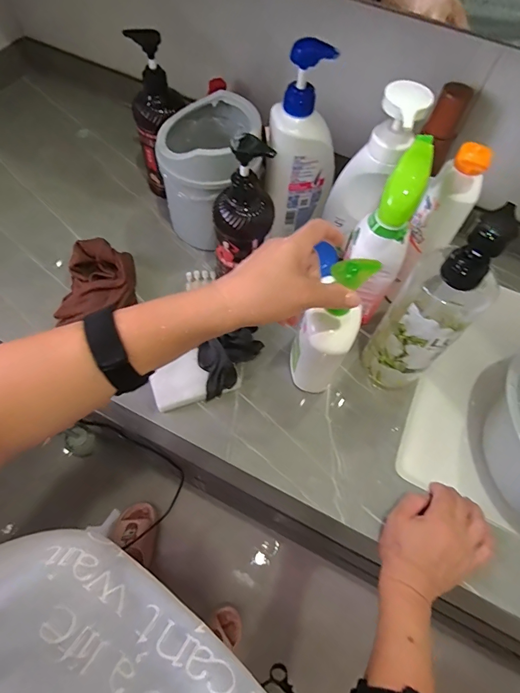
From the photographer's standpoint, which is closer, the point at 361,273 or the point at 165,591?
the point at 165,591

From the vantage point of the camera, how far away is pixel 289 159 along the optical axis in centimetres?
49.4

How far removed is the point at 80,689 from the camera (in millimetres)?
190

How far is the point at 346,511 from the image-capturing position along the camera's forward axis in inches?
17.42

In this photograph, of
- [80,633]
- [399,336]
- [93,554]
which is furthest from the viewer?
[399,336]

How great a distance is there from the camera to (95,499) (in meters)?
1.27

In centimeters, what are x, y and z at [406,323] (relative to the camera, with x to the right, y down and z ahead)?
(14.8, -2.3, 40.4)

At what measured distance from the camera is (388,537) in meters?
0.41

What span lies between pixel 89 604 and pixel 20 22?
921 mm

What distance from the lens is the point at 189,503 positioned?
1361 millimetres

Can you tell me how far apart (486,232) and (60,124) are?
0.89 metres

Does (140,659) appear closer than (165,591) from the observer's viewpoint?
Yes

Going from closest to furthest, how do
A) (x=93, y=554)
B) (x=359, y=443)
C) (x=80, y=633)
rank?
1. (x=80, y=633)
2. (x=93, y=554)
3. (x=359, y=443)

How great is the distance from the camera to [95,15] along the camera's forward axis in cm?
74.4

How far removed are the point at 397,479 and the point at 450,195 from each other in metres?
0.32

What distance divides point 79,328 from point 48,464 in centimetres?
113.0

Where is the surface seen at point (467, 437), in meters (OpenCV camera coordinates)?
(0.302, 0.133, 0.587)

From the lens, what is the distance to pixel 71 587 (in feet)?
0.76

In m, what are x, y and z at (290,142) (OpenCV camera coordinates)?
(0.037, -0.242, 0.476)

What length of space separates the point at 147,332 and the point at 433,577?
0.35m

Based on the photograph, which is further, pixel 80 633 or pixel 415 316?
pixel 415 316

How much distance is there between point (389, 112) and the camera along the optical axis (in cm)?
40.1

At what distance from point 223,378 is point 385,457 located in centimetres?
20.9
